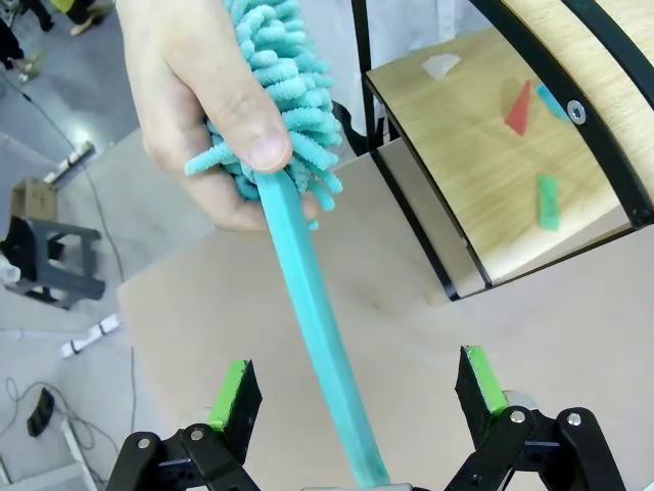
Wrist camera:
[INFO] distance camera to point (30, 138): 1.82m
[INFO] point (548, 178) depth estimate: 0.25m
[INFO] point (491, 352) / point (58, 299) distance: 1.83m
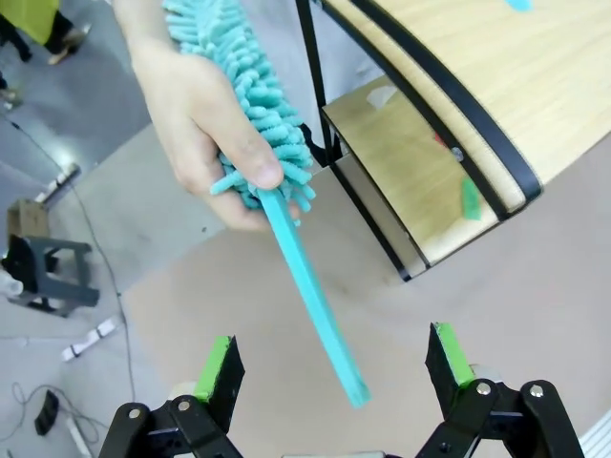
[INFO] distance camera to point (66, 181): 1.72m
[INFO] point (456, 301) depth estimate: 0.45m
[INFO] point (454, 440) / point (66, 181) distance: 2.26m
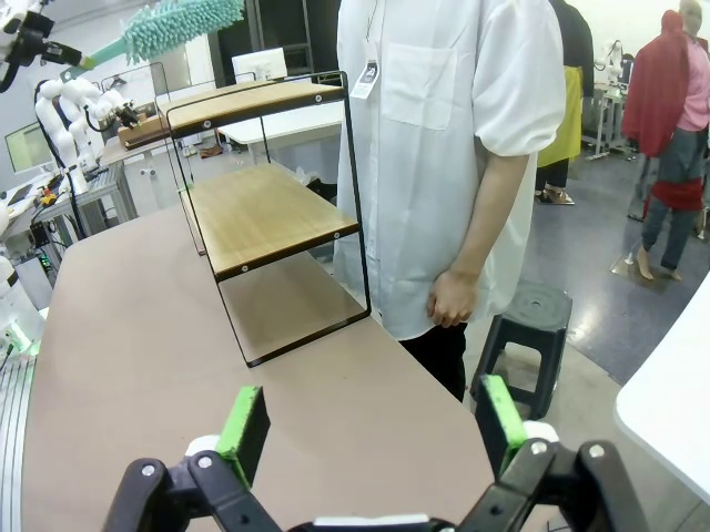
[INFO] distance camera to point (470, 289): 0.66m
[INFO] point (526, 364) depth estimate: 1.50m
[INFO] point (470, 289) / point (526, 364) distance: 1.03m
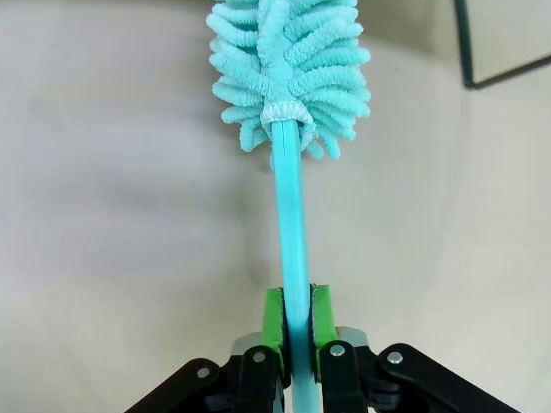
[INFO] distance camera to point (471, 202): 0.25m
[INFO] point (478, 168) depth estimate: 0.25m
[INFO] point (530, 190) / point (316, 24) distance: 0.26m
